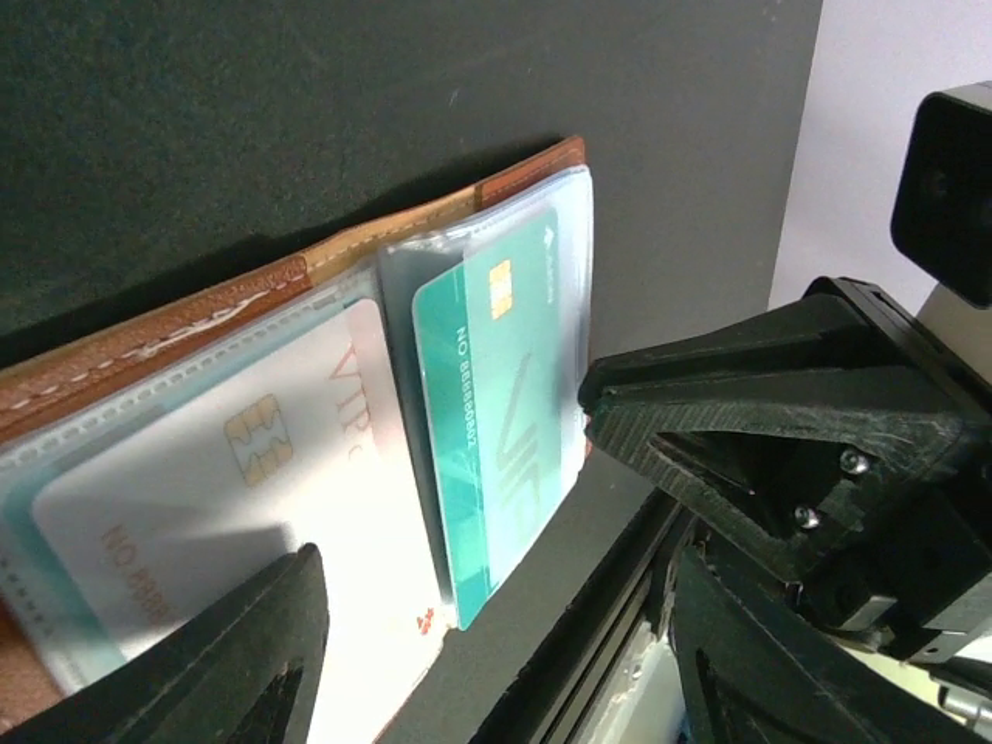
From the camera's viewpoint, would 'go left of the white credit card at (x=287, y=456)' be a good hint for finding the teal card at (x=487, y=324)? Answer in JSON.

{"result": "no"}

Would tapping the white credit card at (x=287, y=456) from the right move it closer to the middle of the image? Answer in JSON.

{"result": "no"}

